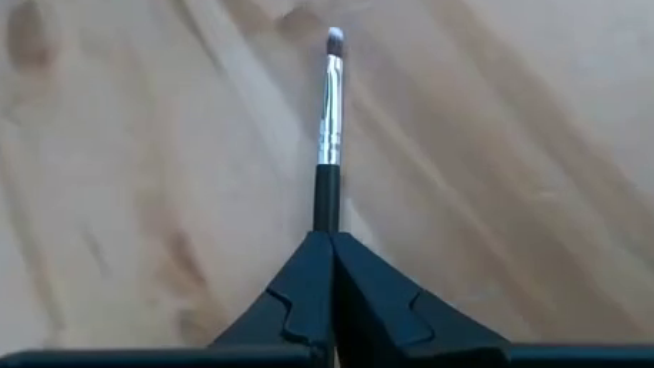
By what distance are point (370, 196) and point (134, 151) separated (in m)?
0.069

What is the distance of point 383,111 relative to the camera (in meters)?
0.119

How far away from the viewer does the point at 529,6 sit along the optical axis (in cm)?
11.7

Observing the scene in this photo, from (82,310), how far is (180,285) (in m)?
0.031

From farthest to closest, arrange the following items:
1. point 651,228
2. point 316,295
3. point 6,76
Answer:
point 6,76 > point 651,228 > point 316,295

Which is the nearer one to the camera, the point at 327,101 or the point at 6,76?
the point at 327,101

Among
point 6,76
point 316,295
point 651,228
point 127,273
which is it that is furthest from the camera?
point 6,76

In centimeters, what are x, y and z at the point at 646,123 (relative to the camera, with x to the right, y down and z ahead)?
(7.1, -1.4, 10.7)

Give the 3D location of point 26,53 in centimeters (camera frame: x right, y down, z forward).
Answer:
(-10.1, -4.4, 14.6)

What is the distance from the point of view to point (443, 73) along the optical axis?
0.118 metres

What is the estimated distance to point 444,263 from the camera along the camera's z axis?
109mm

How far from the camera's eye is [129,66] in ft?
0.448

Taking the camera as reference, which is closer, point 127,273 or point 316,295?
point 316,295

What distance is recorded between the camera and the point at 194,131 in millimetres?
128

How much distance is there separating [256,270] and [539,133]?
7.5 cm

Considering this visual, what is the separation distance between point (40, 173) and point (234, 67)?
0.226 feet

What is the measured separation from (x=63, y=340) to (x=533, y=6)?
0.152 metres

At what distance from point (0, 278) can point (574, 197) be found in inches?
6.13

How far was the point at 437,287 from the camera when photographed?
10.8cm

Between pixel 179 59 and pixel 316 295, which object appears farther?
pixel 179 59

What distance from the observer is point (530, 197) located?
0.108 metres

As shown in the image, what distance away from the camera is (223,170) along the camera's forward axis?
0.407 feet

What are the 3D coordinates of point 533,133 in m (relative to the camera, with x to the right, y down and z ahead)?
(0.048, -0.012, 0.111)
